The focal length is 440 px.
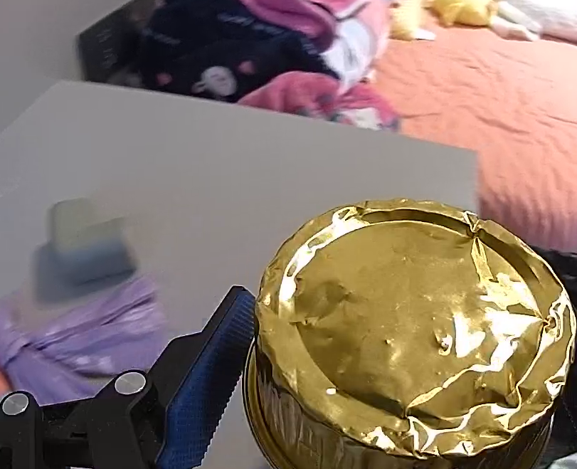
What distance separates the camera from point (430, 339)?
7.2 centimetres

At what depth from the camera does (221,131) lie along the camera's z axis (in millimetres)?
389

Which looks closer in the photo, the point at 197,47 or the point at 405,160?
the point at 405,160

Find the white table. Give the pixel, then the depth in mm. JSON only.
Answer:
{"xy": [225, 179], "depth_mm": 349}

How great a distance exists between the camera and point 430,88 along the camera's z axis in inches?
36.72

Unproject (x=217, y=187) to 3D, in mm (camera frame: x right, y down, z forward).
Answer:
(-57, -36, 343)

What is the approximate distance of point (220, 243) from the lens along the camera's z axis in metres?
0.307

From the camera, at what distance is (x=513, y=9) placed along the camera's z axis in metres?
1.167

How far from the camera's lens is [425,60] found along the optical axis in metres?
1.023

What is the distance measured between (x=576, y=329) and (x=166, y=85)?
1.838 feet

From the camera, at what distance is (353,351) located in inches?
2.84

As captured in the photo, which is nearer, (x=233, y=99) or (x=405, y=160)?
(x=405, y=160)

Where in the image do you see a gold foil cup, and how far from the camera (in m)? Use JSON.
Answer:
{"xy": [416, 349], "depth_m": 0.071}

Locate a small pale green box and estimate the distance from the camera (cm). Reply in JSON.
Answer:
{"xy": [87, 235], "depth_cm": 27.3}

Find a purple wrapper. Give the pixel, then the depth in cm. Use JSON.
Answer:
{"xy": [75, 335], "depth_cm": 24.5}

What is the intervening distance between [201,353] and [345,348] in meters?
0.032

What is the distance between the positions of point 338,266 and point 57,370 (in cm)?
22.1

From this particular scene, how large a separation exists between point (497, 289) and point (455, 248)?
13 millimetres

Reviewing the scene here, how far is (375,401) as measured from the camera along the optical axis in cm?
6.6

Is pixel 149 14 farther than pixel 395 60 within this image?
No

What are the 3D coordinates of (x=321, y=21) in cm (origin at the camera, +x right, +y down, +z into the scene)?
(3.3, -27.7, 52.2)
